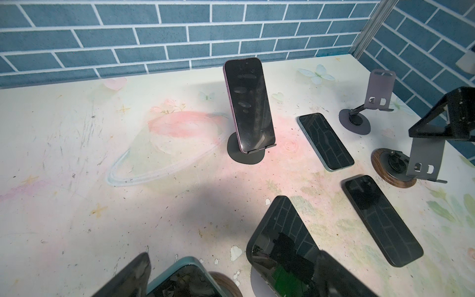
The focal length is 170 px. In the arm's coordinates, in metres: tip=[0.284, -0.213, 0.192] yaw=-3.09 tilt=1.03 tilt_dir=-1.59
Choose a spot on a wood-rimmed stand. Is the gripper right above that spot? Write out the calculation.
Wood-rimmed stand: at (222, 279)
Spot straight below the gripper: (214, 269)
Error right in the picture ≈ 0.012 m
Error up in the picture ≈ -0.012 m
Picture right, in the arm's axes = (cos(yaw), sin(yaw)) = (cos(-3.09), sin(-3.09)) = (-0.999, -0.052)
Picture up, in the arm's axes = (-sin(yaw), cos(yaw)) = (0.052, -0.999)
Move = error right * picture right + error up * picture up = 0.012 * (-0.999, -0.052) + (-0.012) * (0.052, -0.999) = (-0.013, 0.011) m
Goal = tip + move = (0.284, -0.213) + (-0.013, 0.011) = (0.271, -0.202) m
Length of the move = sqrt((-0.013)^2 + 0.011^2) = 0.017 m
Lined up (within 0.02 m)? 0.017 < 0.02, so yes
